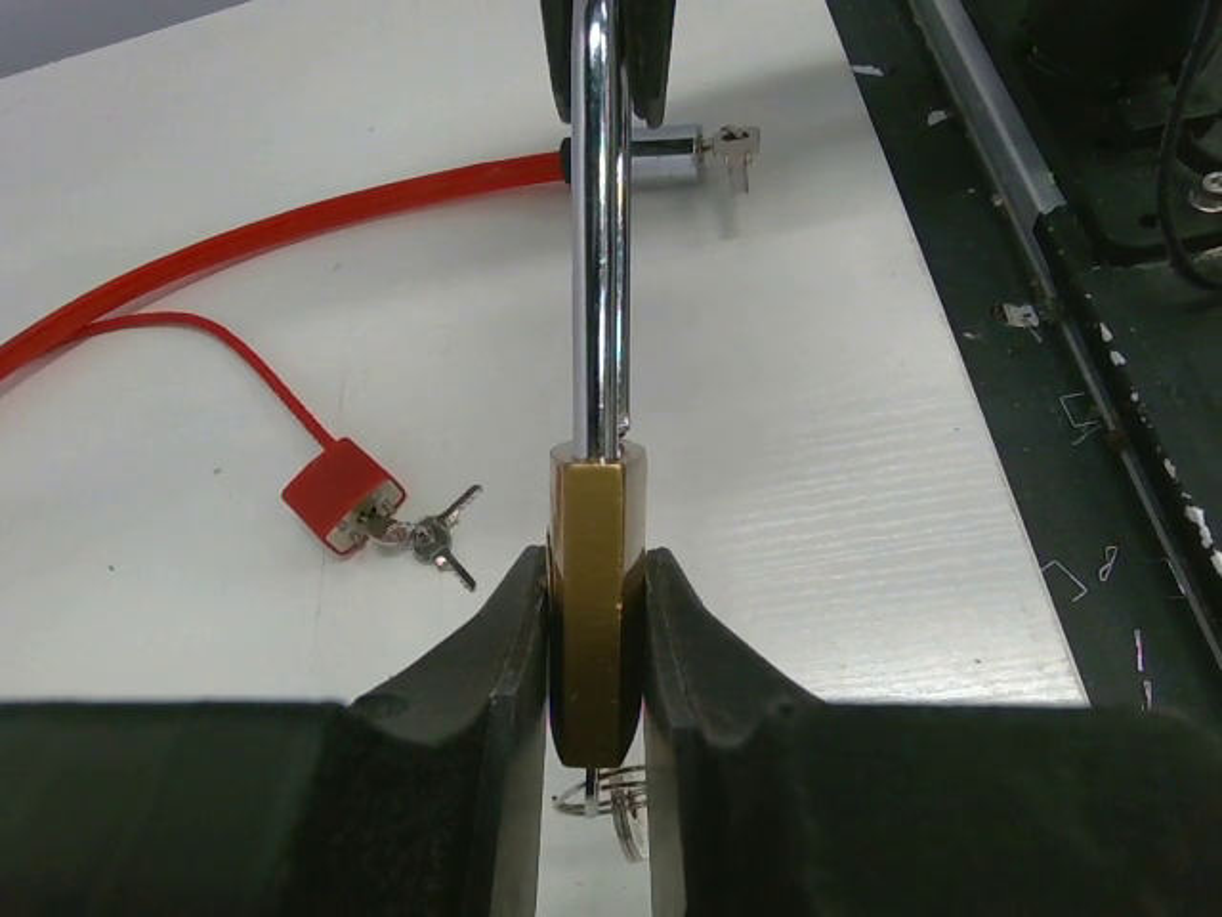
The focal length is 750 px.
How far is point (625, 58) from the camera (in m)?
0.117
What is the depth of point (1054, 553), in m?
0.235
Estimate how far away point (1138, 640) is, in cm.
21.8
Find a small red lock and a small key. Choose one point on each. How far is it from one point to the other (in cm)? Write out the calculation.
Small red lock: pixel (340, 491), depth ≈ 26.6 cm
Small key: pixel (430, 539), depth ≈ 26.6 cm
Offset in the image plane ≈ 3.7 cm
Depth offset = 26.6 - 26.6 = 0.0 cm
Distance = sqrt(offset in the image plane^2 + depth offset^2) = sqrt(3.7^2 + 0.0^2) = 3.7 cm
